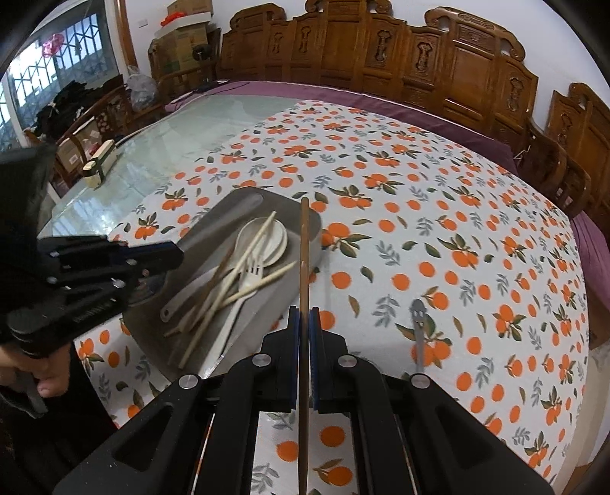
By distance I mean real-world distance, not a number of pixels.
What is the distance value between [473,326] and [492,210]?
238mm

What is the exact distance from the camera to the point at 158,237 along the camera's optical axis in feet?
0.991

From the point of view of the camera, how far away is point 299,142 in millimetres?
431

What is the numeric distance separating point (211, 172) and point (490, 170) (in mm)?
602

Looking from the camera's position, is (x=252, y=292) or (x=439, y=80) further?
(x=439, y=80)

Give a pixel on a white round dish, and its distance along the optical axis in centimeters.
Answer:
(273, 235), 25.1 centimeters

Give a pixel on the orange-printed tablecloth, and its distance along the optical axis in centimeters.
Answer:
(458, 228), 28.8 centimeters

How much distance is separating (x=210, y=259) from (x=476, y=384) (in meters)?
0.337

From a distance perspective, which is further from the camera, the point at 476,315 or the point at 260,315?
the point at 476,315

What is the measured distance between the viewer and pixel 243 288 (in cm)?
23.9

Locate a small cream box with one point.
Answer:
[101,159]

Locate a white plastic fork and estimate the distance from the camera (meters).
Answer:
[252,272], 0.244 meters

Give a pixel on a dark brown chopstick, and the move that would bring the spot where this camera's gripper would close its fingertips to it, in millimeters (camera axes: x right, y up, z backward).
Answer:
(304, 266), offset (-1, 31, -11)

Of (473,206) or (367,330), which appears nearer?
(367,330)

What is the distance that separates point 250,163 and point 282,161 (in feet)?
0.191

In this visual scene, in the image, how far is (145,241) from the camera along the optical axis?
300mm

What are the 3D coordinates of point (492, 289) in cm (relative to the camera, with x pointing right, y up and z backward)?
(24.2, -4.2, -22.8)

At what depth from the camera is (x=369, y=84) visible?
0.959 meters

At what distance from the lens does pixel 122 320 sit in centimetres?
22.5

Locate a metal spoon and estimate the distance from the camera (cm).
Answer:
(418, 328), 21.2 cm

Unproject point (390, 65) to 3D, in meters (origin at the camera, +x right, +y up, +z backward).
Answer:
(0.441, 0.974, -0.836)

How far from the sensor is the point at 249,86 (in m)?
1.206

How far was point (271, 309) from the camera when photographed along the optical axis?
0.661 ft
